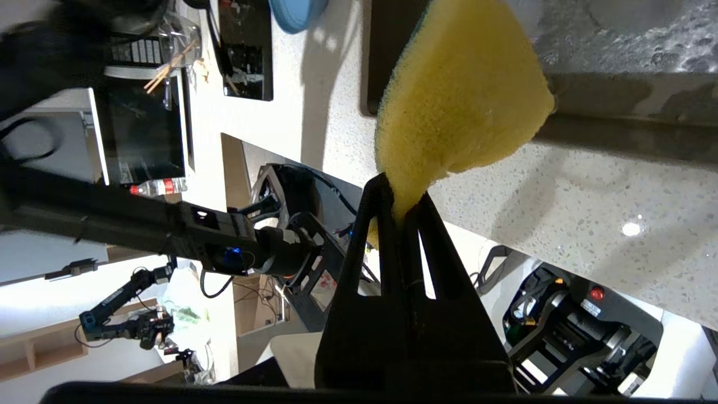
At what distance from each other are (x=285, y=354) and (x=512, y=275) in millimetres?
868

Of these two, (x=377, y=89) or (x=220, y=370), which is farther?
(x=220, y=370)

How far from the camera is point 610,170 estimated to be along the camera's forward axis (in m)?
0.264

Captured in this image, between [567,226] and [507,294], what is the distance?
2.762 feet

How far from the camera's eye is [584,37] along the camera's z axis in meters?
0.419

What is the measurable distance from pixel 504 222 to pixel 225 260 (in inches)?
16.36

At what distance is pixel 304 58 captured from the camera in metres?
0.592

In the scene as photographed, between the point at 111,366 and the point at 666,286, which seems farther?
the point at 111,366

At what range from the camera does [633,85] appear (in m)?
0.394

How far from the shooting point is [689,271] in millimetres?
236

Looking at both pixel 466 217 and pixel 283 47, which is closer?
pixel 466 217

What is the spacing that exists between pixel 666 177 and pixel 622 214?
0.119ft

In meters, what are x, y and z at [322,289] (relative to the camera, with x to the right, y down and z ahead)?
(-0.066, 0.152, 0.635)

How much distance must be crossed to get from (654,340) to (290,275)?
0.801 metres

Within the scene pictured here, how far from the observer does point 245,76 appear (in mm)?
794

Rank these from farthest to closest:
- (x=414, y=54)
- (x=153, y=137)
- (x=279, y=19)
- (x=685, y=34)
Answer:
1. (x=153, y=137)
2. (x=279, y=19)
3. (x=685, y=34)
4. (x=414, y=54)

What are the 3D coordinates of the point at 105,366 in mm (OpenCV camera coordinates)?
(-2842, 1830, 4013)

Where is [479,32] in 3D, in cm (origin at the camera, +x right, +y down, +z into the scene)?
(3.5, -4.9, 10.4)

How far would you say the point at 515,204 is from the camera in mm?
328

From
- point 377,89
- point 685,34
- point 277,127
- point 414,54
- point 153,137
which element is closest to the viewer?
point 414,54

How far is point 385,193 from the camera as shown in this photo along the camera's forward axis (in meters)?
0.110

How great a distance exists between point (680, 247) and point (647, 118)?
21.9 cm

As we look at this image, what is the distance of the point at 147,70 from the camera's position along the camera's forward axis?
1.126 m
